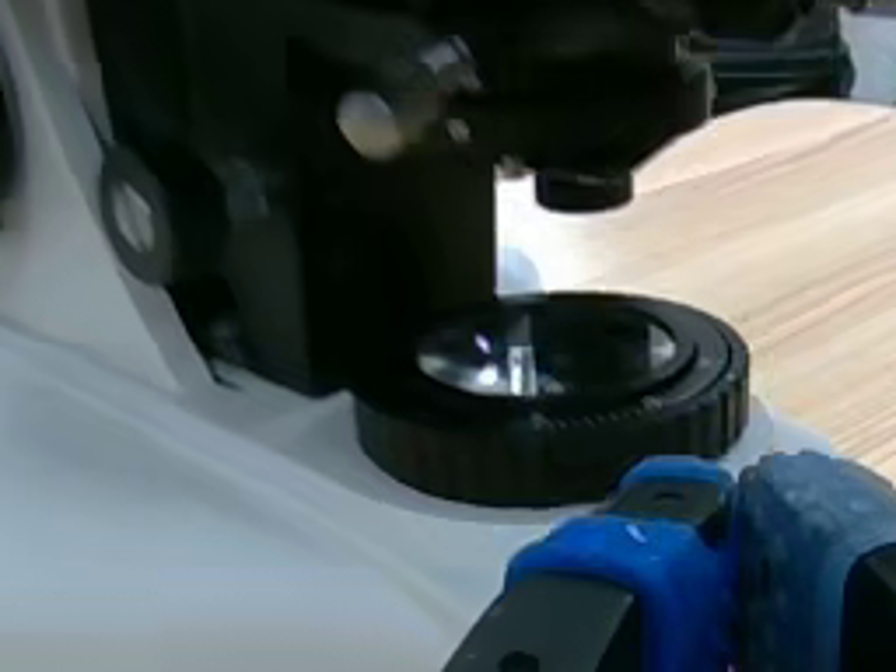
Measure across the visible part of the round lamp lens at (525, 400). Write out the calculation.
Physical size ≈ 6.0 cm
Edges: (358, 400), (747, 400)
Size in the image = 747 - 358 = 389 px
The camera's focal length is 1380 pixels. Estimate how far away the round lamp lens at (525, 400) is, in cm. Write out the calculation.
Distance = focal length × physical size / size in the image = 1380 × 6.0 / 389 = 21.3 cm
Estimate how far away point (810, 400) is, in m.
0.417
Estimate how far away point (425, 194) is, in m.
0.229
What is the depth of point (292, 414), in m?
0.235
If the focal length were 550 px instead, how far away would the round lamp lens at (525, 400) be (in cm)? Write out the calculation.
Distance = focal length × physical size / size in the image = 550 × 6.0 / 389 = 8.5 cm
